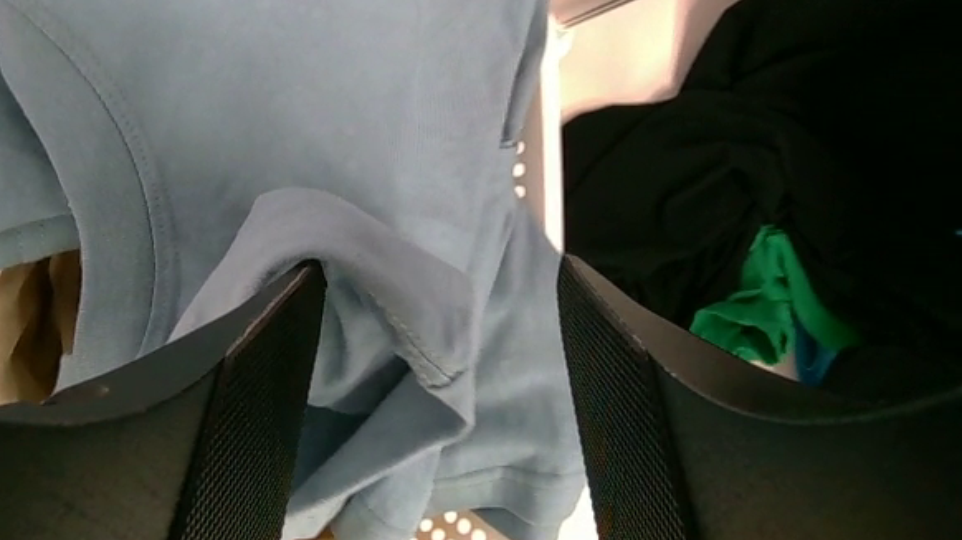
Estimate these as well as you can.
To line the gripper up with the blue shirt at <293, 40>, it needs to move 51 mm to the left.
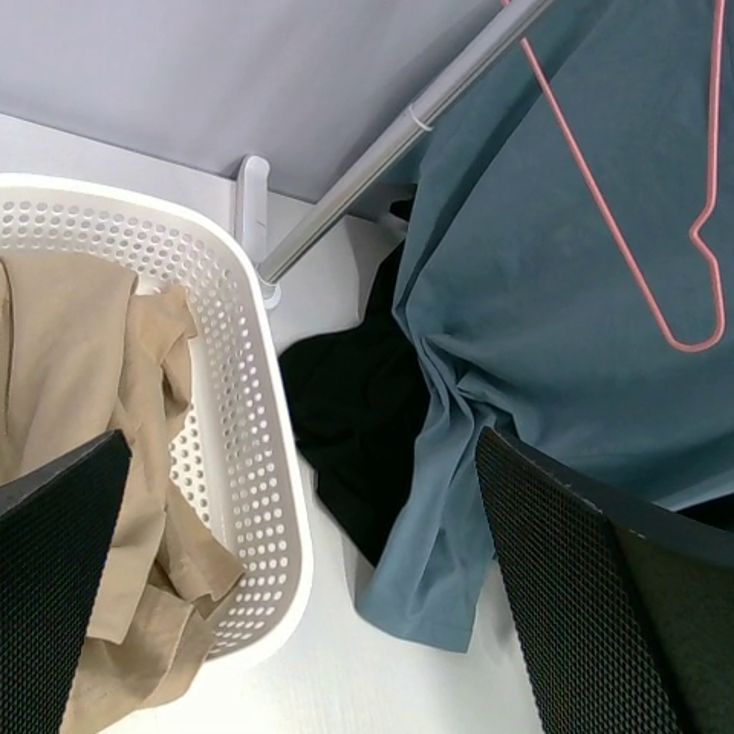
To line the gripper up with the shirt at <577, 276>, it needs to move 236 mm to the right.
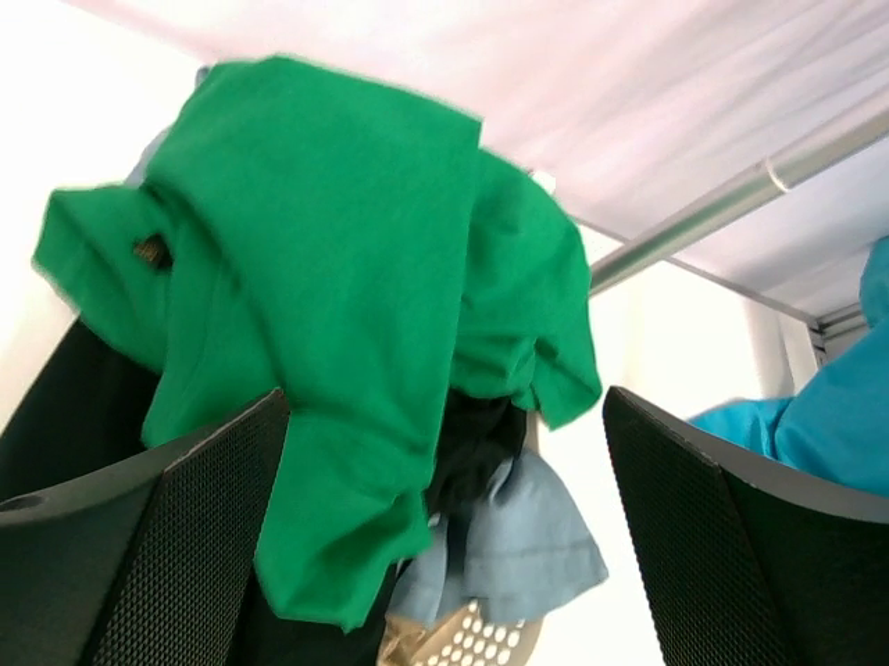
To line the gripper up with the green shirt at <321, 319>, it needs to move 48 mm to the left.
